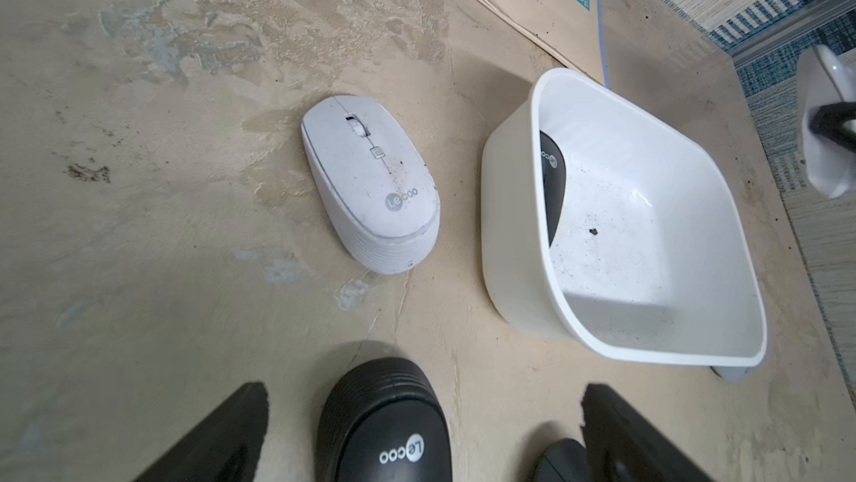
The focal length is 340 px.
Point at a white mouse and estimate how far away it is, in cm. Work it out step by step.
Position in the image: (371, 175)
Edges: (331, 97), (414, 265)
Apparent size = √((414 - 331)² + (265 - 97)²) = 187 px
Actual size ≈ 9.7 cm
Distance from the camera = focal length × actual size / apparent size = 340 × 9.7 / 187 = 17.6 cm
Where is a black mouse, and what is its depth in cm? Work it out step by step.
Position in the image: (381, 439)
Edges: (316, 439), (448, 439)
Apparent size = 448 - 316 = 132 px
Actual size ≈ 5.7 cm
Distance from the camera = focal length × actual size / apparent size = 340 × 5.7 / 132 = 14.7 cm
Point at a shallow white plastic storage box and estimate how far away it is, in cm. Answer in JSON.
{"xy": [647, 288], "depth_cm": 30.8}
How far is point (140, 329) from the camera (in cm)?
13.4
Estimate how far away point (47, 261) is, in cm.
12.6
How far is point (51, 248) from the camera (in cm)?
12.8
